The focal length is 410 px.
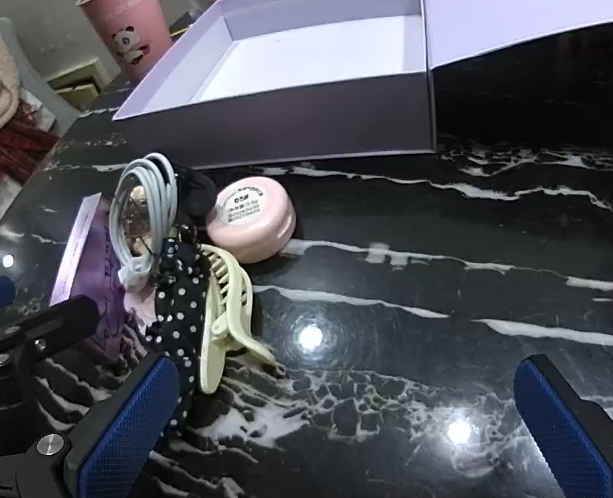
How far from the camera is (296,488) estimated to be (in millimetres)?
148

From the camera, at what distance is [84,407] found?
0.197 meters

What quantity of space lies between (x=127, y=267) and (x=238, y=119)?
0.111 metres

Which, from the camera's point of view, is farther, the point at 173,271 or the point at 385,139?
the point at 385,139

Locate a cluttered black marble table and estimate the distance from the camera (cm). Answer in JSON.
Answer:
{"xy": [388, 480], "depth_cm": 14.0}

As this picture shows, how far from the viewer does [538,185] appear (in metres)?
0.200

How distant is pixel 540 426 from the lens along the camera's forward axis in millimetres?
86

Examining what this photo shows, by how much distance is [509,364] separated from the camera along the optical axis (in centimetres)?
15.2

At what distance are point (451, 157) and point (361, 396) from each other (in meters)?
0.149

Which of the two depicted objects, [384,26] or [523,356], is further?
[384,26]

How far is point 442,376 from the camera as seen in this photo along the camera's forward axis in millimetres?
159

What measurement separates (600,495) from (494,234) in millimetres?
154

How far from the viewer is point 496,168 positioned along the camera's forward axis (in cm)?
21.5

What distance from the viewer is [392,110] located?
0.712 ft

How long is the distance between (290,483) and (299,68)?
315 millimetres

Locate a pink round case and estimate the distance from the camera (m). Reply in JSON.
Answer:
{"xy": [256, 208], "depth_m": 0.216}

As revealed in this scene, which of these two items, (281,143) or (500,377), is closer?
(500,377)

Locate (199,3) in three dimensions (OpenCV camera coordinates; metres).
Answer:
(-0.152, -0.325, 0.466)

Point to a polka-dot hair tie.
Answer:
(179, 307)

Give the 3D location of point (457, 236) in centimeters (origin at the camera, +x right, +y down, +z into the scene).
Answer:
(7.6, -0.6, 19.7)
